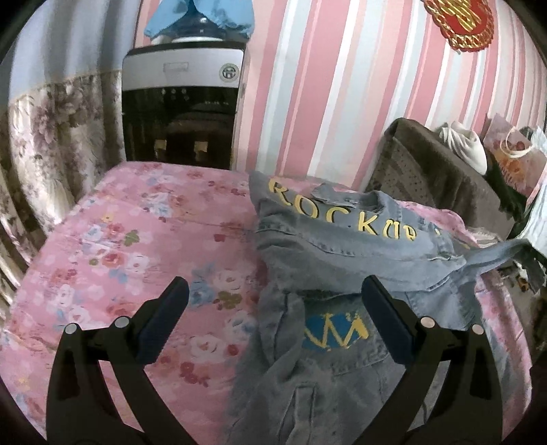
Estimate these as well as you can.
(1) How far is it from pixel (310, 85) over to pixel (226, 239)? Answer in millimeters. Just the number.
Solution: 744
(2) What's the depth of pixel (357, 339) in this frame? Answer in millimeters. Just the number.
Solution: 198
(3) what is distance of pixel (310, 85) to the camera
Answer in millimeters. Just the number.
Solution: 719
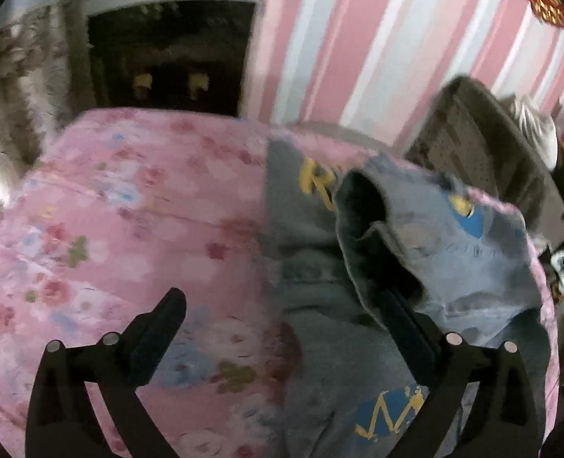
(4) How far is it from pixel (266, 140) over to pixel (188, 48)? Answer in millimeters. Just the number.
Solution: 275
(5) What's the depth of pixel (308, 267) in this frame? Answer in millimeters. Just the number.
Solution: 137
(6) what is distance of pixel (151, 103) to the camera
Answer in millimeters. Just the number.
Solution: 435
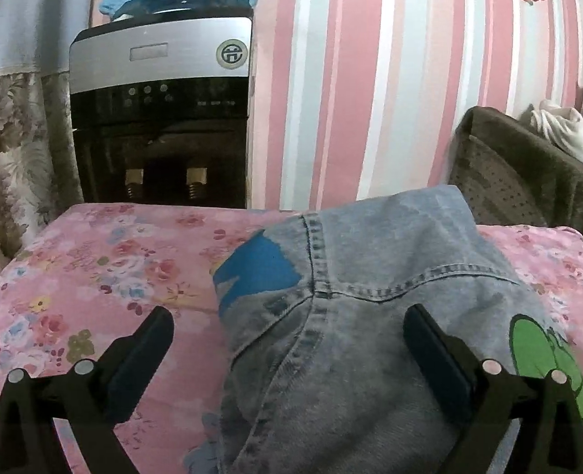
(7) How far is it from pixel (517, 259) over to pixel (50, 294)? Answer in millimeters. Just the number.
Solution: 569
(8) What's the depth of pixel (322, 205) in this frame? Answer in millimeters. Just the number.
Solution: 901
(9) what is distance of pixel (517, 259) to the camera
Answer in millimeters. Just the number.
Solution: 312
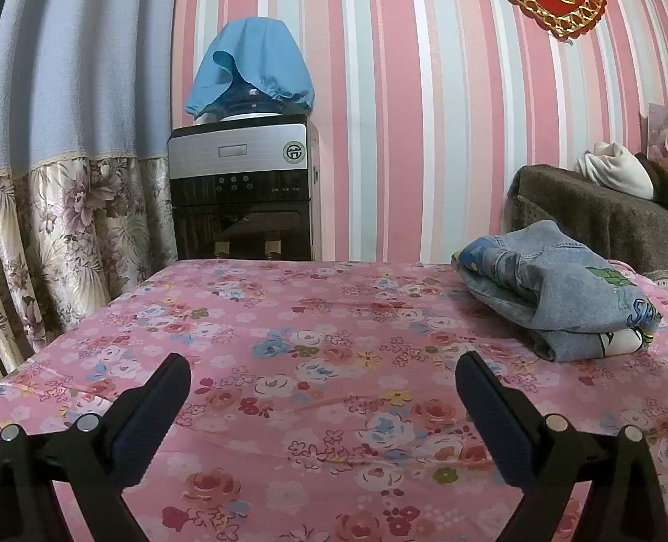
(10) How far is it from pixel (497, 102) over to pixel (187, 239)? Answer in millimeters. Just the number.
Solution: 1061
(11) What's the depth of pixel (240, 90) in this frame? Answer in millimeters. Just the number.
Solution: 744
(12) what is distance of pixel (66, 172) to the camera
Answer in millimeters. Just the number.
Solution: 445
